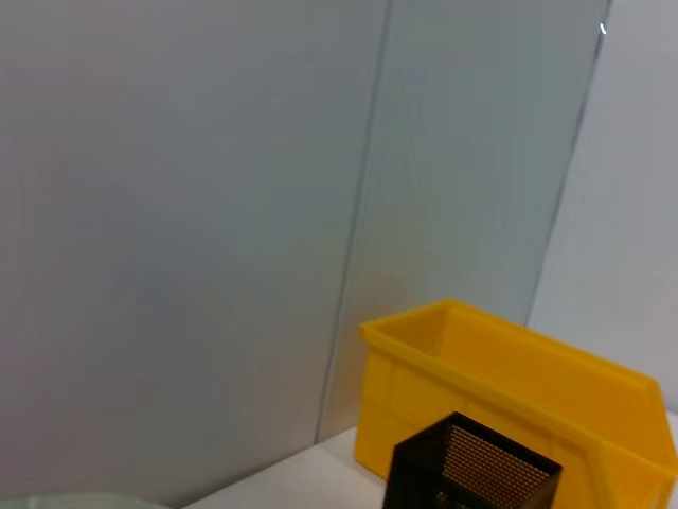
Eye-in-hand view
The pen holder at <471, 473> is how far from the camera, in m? 0.406
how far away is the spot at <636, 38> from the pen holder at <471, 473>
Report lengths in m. 0.573
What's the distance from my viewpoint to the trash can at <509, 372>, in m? 0.556
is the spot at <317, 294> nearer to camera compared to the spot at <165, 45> Nope
